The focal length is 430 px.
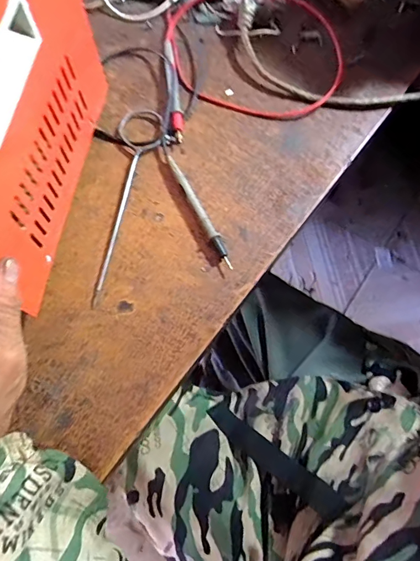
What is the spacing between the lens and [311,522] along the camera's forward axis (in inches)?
18.89

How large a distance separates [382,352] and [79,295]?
45.9 cm

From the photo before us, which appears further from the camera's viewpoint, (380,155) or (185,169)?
(380,155)

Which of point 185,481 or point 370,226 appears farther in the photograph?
point 370,226

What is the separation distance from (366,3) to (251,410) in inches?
20.43

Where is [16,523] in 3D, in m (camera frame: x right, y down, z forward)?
(-0.108, 0.135, 0.238)

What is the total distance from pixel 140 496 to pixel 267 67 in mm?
548

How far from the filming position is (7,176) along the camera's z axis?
27.1 cm

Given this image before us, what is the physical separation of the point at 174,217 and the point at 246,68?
18.3 cm

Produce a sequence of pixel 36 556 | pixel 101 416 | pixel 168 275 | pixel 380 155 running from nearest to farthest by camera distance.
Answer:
pixel 36 556
pixel 101 416
pixel 168 275
pixel 380 155

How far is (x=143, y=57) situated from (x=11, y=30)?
0.671ft

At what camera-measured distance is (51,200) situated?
33.7cm

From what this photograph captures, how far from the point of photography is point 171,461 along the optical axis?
577 mm

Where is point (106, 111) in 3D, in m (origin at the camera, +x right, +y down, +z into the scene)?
(-0.102, -0.167, 0.423)

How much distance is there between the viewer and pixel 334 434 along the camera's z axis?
56.3 cm

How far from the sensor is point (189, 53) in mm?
445

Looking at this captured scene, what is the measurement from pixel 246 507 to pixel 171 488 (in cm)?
10.2

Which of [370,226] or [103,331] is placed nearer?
[103,331]

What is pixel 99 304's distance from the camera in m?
0.36

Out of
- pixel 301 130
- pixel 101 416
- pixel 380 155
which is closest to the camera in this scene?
pixel 101 416

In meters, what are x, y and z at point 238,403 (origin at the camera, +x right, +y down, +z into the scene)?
(0.043, 0.185, 0.645)

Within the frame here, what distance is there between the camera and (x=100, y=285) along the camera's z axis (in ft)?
1.19

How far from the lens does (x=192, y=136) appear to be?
410 mm
